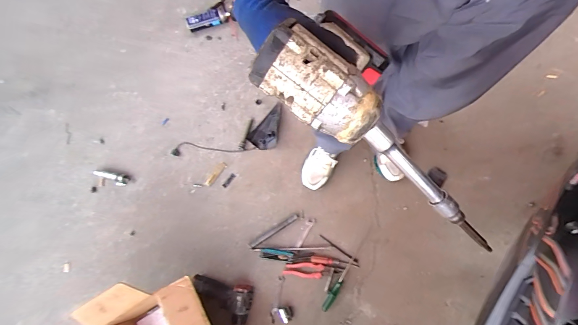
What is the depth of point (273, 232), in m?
0.992
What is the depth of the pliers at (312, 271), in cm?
91.7
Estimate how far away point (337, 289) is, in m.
0.915
